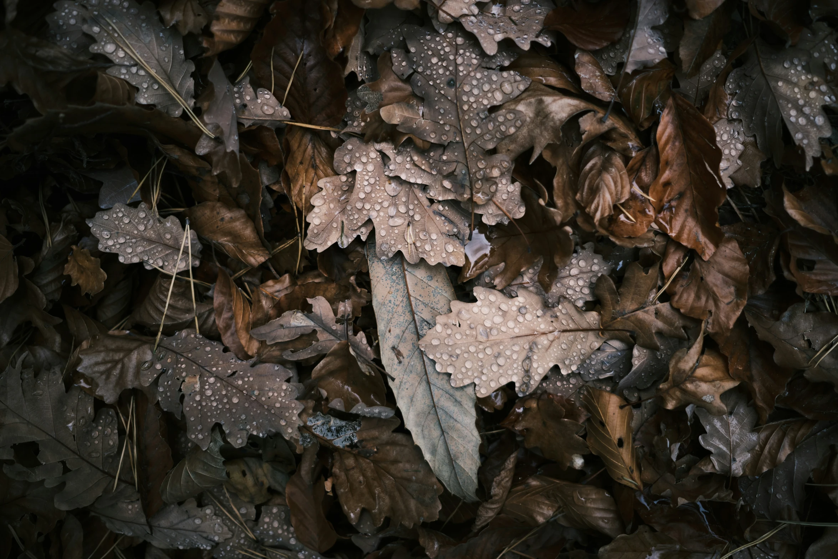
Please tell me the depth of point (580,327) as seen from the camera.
approx. 0.289 m
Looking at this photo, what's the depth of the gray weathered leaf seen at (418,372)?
approx. 0.281 m
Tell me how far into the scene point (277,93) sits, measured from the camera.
approx. 0.284 m
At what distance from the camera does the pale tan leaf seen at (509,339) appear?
approx. 0.282 m
